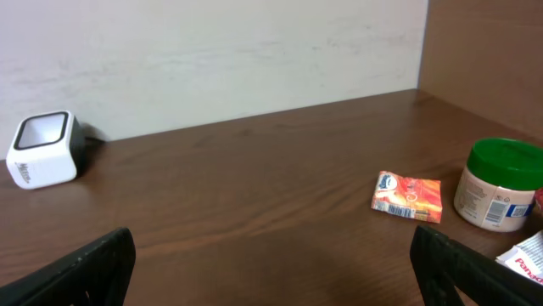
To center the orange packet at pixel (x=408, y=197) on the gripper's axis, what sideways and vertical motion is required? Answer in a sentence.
The sideways and vertical offset from the gripper's axis to the orange packet at pixel (x=408, y=197) is 16.7 centimeters to the right and 11.7 centimeters down.

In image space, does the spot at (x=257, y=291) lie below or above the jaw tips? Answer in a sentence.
In the frame, the spot at (x=257, y=291) is below the jaw tips.

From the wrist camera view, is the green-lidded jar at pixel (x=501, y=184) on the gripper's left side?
No.

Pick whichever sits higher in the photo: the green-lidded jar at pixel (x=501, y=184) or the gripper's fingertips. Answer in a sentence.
The green-lidded jar at pixel (x=501, y=184) is higher in the photo.

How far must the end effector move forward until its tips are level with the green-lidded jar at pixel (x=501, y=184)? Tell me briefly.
Close to 16.4 centimeters.

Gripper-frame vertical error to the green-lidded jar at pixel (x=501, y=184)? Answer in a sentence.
For the arm to point straight at the green-lidded jar at pixel (x=501, y=184), its up/down shift in the gripper frame is 7.2 centimeters down.

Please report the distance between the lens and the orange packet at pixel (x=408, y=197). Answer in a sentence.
The camera is 33.2 centimeters from the orange packet at pixel (x=408, y=197).

